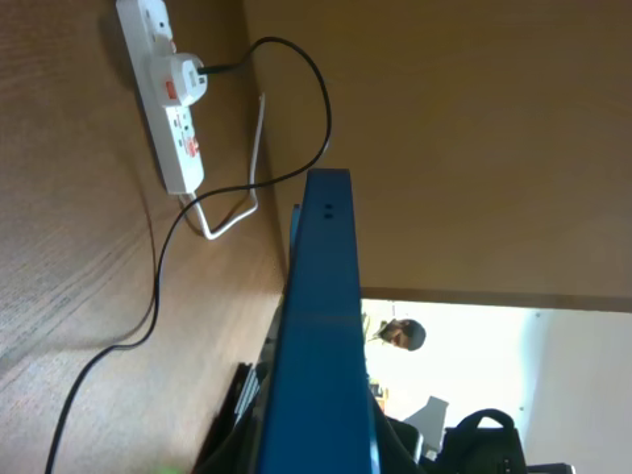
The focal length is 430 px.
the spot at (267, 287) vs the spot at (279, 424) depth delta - 81.1 cm
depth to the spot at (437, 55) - 72.5 cm
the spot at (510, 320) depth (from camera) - 299.6 cm
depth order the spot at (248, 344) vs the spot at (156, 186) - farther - The spot at (248, 344)
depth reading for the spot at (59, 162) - 34.2 cm
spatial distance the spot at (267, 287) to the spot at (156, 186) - 43.8 cm
